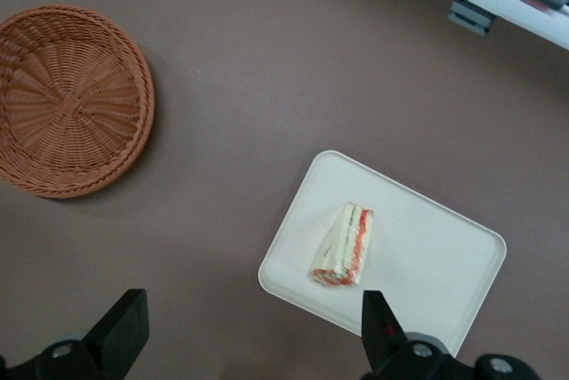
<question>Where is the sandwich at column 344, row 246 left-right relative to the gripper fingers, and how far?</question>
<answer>Right: 10.3 cm</answer>
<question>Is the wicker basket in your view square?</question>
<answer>No, it's round.</answer>
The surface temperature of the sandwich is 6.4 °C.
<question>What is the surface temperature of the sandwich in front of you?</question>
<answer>The sandwich's surface temperature is 6.4 °C.</answer>
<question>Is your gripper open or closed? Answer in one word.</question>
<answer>Open</answer>
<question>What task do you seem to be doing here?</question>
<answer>Moving food between containers</answer>
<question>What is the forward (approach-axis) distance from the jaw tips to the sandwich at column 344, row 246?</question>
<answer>37.1 cm</answer>
